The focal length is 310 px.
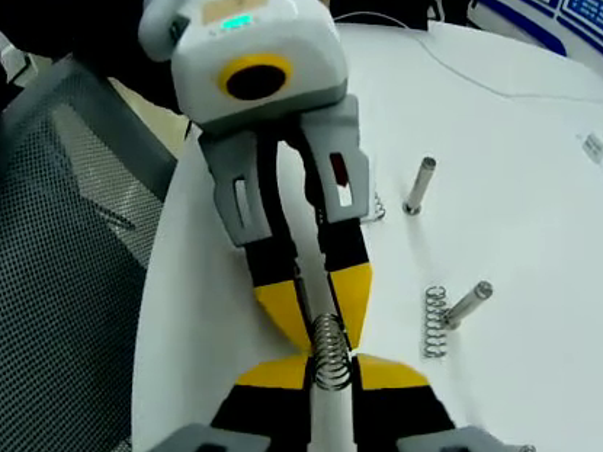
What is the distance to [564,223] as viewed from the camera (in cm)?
24.4

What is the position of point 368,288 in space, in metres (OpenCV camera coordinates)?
(0.032, 0.031, 0.146)

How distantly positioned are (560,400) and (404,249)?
0.636 feet

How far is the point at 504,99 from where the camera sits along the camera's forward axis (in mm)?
385

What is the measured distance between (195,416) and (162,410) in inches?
1.02

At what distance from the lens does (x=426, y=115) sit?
0.346 meters

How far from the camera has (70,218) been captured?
0.196 meters

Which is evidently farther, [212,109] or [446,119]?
[446,119]

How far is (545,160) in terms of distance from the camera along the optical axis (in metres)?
0.301

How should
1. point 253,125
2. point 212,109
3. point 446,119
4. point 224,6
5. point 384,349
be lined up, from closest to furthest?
point 224,6 < point 212,109 < point 253,125 < point 384,349 < point 446,119

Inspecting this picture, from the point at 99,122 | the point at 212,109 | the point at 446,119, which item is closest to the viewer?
the point at 212,109

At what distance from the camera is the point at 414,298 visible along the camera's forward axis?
0.214 m

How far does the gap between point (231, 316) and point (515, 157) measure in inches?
14.00

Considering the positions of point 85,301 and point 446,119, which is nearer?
point 85,301

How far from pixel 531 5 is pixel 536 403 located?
11.025ft

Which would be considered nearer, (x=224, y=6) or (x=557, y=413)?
(x=224, y=6)

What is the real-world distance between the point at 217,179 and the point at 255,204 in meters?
0.024

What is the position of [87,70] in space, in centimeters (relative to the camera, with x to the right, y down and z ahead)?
(-19.4, -13.2, 19.6)

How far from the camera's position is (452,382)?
174mm

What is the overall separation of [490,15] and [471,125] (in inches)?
141.55

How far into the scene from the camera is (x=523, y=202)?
0.860ft

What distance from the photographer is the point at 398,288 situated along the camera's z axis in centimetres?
21.9

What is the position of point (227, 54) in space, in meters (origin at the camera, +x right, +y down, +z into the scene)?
(-0.027, -0.058, 0.091)
